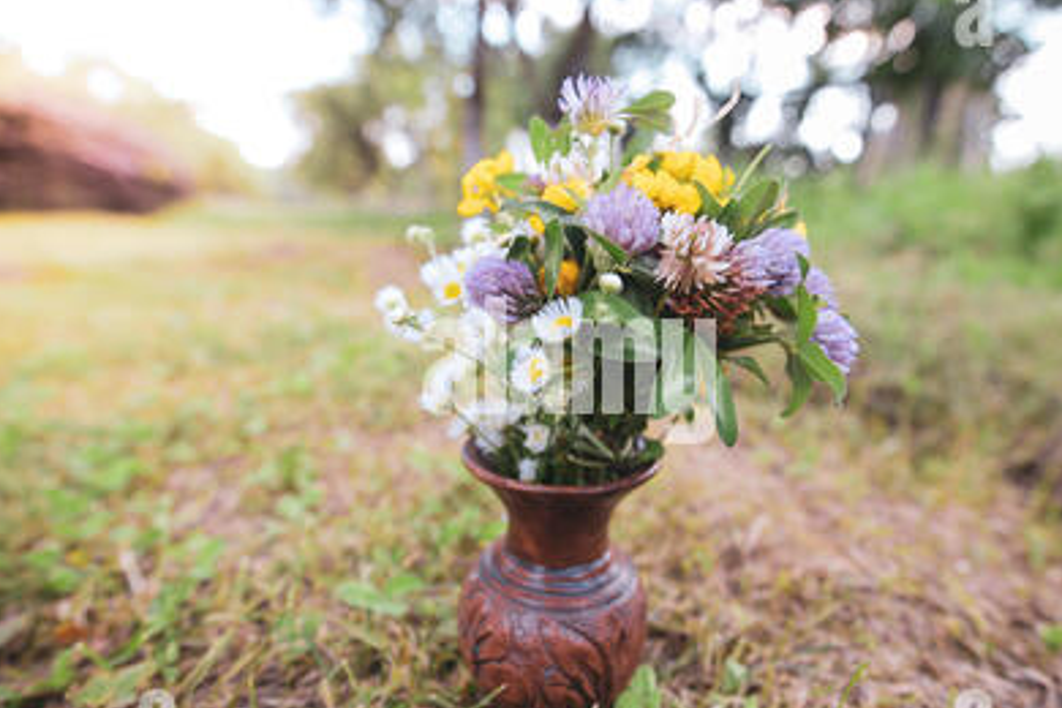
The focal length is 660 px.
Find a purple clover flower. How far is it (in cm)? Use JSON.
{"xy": [624, 219], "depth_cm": 19.2}
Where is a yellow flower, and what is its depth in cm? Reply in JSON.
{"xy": [679, 178], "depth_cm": 21.4}
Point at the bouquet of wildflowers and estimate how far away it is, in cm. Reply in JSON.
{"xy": [616, 295], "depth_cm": 19.9}
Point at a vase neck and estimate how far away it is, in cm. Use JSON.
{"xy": [556, 526], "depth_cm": 24.0}
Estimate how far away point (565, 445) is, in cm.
23.7
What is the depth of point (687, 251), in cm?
19.1
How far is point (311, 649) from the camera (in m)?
0.30
